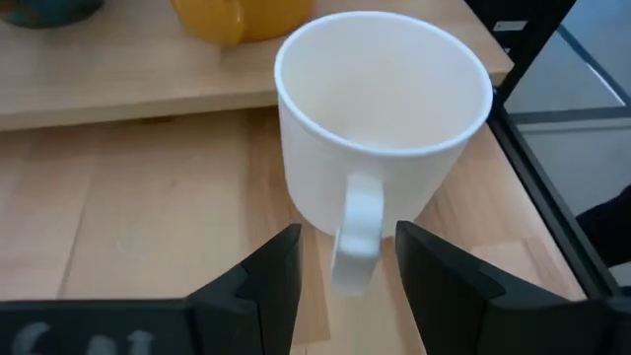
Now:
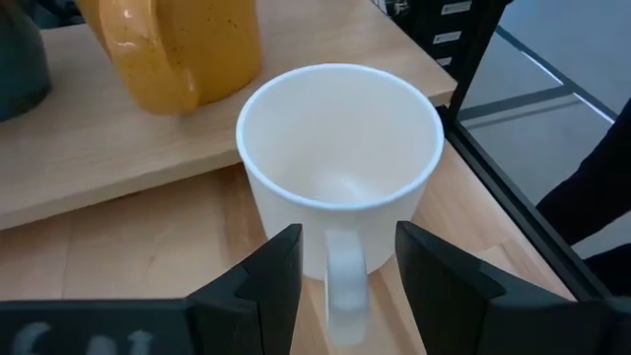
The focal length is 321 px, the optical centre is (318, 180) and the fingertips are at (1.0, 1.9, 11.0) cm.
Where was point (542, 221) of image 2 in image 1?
[577, 228]
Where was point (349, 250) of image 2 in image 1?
[370, 197]
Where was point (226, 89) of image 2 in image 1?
[271, 31]
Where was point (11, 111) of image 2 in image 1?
[63, 19]
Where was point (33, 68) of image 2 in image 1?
out of view
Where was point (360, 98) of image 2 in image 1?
[412, 54]
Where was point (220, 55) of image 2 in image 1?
out of view
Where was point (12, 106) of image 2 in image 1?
[64, 14]
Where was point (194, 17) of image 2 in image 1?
out of view
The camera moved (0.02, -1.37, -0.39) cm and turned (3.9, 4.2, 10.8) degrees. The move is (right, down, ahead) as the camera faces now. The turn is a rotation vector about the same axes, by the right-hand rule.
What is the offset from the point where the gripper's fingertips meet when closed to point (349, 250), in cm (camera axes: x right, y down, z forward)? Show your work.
In image 1: (370, 197)
Lens distortion: small
With the camera's turn undone = (370, 197) rotated by (-3.9, -4.2, -10.8) degrees = (351, 211)
Shift in y = 211 - 250 = -39 px
Pixels from centre = 211 - 180 = 31 px
Depth = (focal length * move down - pixels from centre * move ahead) / shift = (321 * (-1.37) - 31 * (-0.39)) / (-39) = (-439.77 - (-12.09)) / (-39) = -427.68 / (-39) = 11.0 cm
Right of the camera = (x - centre x) * depth / focal length = (349 - 318) * 11.0 / 321 = 1.1 cm
Down from the camera = (y - centre y) * depth / focal length = (250 - 180) * 11.0 / 321 = 2.4 cm
From the fingertips = (right, down, depth) - fingertips = (1.1, 2.4, 11.0) - (1.0, 1.9, 11.0) = (0.1, 0.5, 0.0) cm
Between the fingers? yes
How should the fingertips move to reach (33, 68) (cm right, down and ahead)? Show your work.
In image 1: out of view, so can't triangulate
Estimated depth ~ 19.4 cm
Right of the camera ~ -17.5 cm
Down from the camera ~ -6.9 cm
From the fingertips = (right, down, depth) - fingertips = (-17.5, -6.9, 19.4) - (1.0, 1.9, 11.0) = (-18.5, -8.8, 8.4) cm
Between the fingers? no
